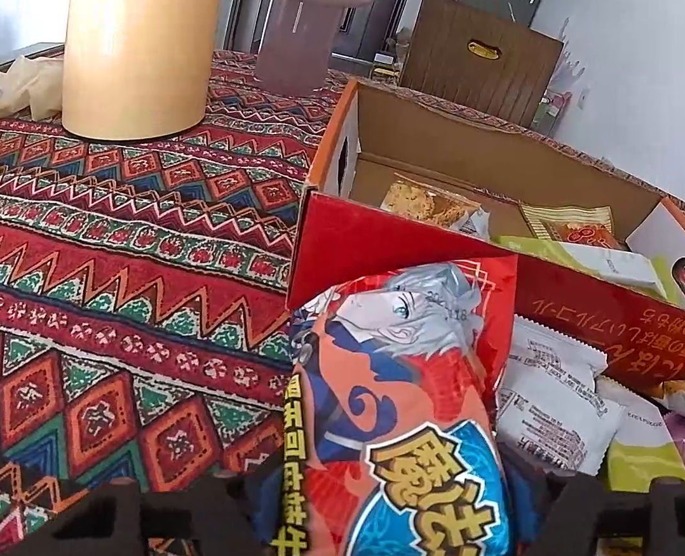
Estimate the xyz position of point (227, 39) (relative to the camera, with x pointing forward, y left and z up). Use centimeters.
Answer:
(319.2, 89.4, 181.1)

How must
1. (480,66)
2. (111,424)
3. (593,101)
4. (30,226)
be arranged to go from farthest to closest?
1. (593,101)
2. (480,66)
3. (30,226)
4. (111,424)

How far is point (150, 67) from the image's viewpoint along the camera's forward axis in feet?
1.10

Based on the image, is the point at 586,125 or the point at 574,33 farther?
the point at 574,33

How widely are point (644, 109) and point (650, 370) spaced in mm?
1519

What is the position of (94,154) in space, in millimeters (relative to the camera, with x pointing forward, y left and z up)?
(340, 202, 104)

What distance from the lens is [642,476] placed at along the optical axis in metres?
0.14

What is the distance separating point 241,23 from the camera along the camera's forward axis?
131.15 inches

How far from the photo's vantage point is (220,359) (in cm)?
20.9

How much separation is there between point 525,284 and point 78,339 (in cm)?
21.4

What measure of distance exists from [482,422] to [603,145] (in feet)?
5.93

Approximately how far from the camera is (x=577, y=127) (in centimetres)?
180.1

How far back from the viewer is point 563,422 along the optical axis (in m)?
0.17

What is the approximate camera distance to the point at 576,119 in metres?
1.82

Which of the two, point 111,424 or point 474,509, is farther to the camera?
point 111,424

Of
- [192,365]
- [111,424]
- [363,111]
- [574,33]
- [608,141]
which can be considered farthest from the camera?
[574,33]

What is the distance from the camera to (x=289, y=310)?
0.24m

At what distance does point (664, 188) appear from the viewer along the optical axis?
1.17 metres

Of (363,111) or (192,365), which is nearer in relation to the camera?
(192,365)

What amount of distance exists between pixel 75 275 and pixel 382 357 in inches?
7.19

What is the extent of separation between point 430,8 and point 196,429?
4.135 feet

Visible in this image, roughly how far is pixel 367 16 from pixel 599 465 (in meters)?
4.82

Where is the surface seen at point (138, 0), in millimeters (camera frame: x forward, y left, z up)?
(297, 161, 217)
